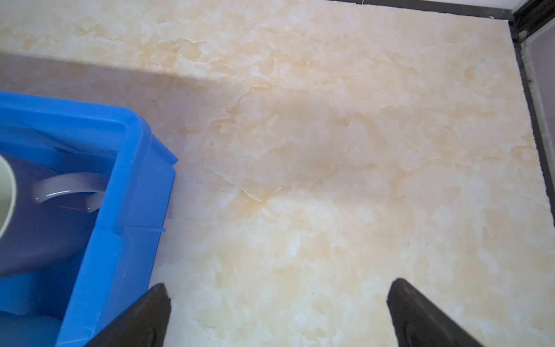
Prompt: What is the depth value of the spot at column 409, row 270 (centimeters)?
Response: It's about 22.9 centimeters away.

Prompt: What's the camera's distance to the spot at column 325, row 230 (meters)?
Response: About 0.236 meters from the camera.

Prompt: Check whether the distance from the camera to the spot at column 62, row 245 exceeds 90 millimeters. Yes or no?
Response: yes

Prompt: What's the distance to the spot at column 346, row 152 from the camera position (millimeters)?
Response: 256 millimeters from the camera.

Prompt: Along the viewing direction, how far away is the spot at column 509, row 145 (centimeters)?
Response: Around 26.2 centimeters.

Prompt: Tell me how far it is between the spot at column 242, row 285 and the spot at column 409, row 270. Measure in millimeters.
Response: My estimate is 165 millimeters.

